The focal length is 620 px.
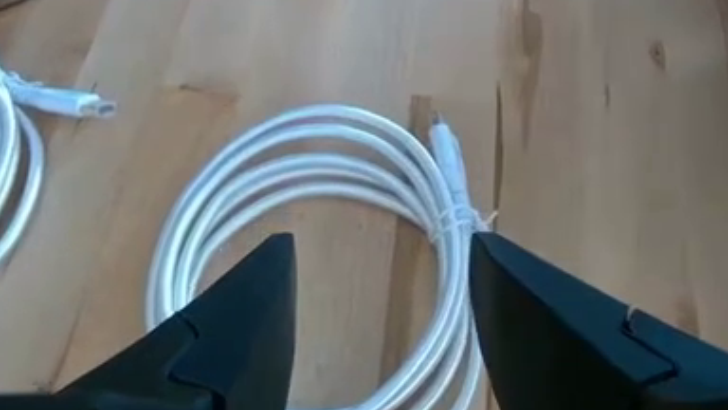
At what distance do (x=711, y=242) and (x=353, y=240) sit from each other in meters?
0.161

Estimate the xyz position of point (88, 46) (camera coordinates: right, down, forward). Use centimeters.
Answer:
(-15.1, -8.6, 32.8)

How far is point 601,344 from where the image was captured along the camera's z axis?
2.84 inches

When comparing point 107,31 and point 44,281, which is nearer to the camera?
point 44,281

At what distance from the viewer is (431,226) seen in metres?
0.274

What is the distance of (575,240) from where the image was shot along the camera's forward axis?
285 mm

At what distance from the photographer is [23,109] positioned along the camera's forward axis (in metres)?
0.308

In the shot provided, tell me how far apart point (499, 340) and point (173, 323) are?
53 millimetres

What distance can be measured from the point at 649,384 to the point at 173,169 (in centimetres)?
26.4

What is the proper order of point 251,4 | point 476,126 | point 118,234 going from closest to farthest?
1. point 118,234
2. point 476,126
3. point 251,4

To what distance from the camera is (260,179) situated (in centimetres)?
28.6

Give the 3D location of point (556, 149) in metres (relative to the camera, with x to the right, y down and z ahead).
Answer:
(0.093, -0.028, 0.305)

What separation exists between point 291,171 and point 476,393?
0.124 meters

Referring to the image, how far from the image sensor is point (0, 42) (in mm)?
328

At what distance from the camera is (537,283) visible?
90 mm

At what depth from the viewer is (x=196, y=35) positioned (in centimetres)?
33.1

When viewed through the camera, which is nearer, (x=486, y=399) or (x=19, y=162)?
(x=486, y=399)

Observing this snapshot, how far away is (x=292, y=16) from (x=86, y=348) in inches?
7.79

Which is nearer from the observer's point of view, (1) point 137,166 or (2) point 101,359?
(2) point 101,359

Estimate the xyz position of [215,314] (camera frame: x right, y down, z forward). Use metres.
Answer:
(-0.018, 0.013, 0.076)

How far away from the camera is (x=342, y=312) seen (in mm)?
269

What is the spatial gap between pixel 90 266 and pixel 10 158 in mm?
63

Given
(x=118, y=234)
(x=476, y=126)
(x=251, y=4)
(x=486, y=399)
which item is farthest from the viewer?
(x=251, y=4)
